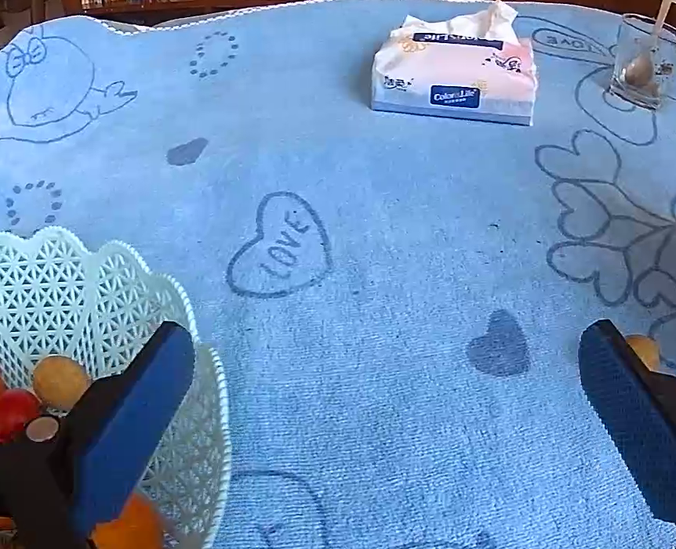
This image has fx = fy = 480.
Input: Can you see the drawn heart?
Output: yes
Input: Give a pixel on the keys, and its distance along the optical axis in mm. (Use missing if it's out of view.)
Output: missing
Input: At which pixel can you see a blue cloth, and how far away, in mm? (Use missing if it's out of view.)
Output: [387, 228], 277 millimeters
Input: Give a pixel on the basket, and its distance along the optical axis in mm. (Use missing if it's out of view.)
Output: [19, 283], 212 millimeters
Input: Point to the soft tissue pack. (Use missing if it's out of view.)
Output: [454, 75]
